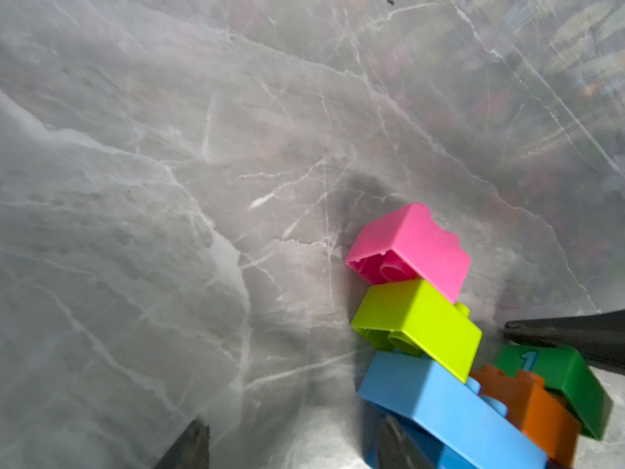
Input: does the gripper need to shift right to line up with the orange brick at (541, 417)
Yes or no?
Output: Yes
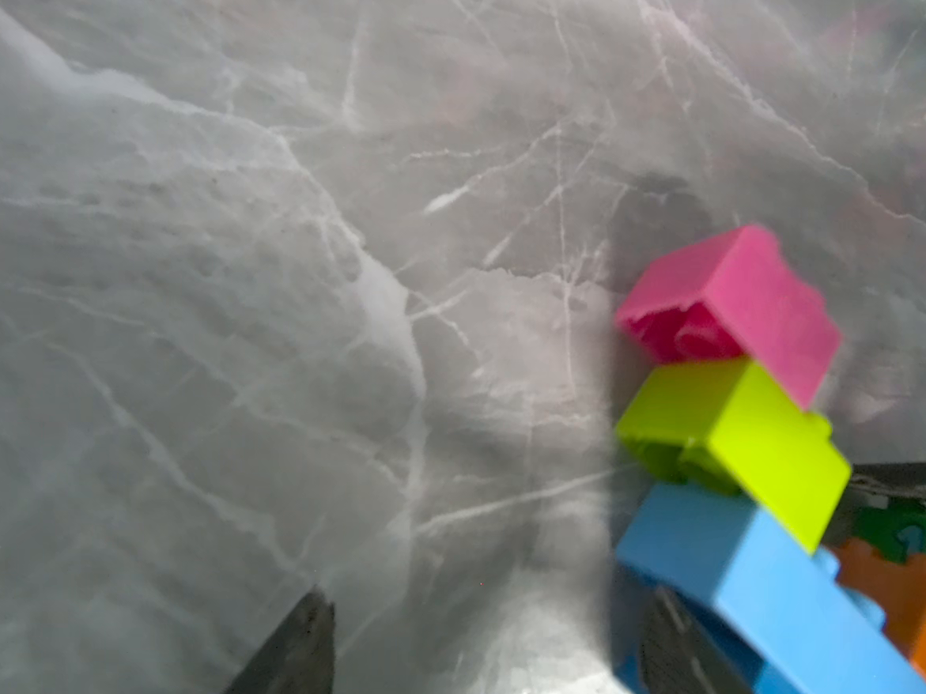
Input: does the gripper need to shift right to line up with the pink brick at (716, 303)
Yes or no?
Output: Yes
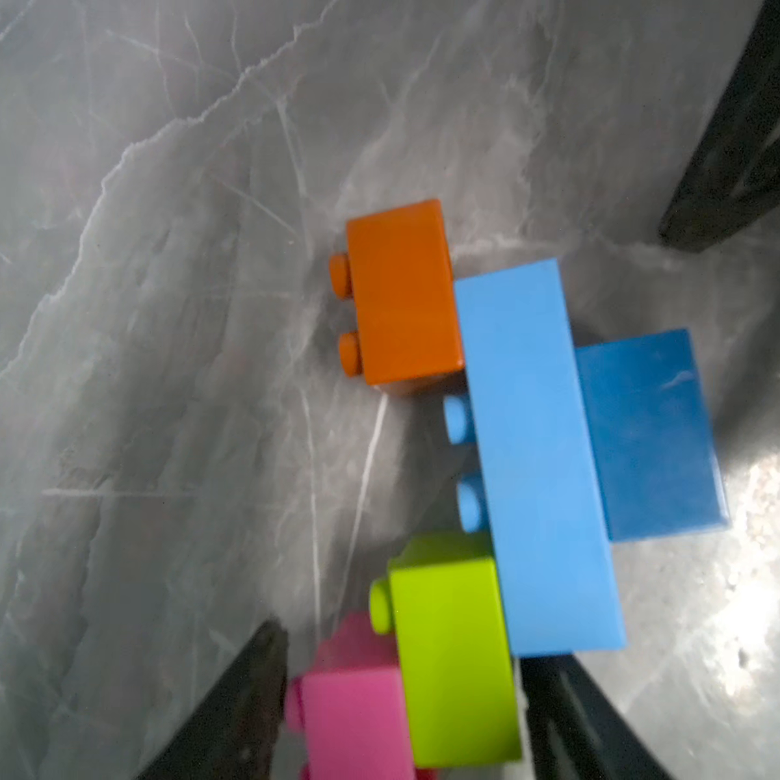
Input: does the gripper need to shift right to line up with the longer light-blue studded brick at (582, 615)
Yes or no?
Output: Yes
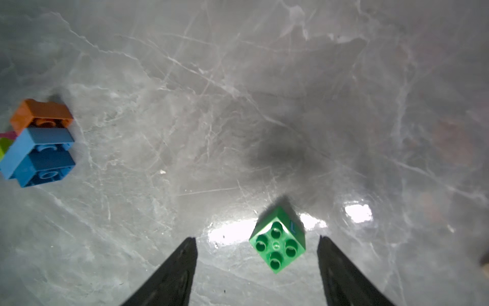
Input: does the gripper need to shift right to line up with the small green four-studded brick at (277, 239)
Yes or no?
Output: Yes
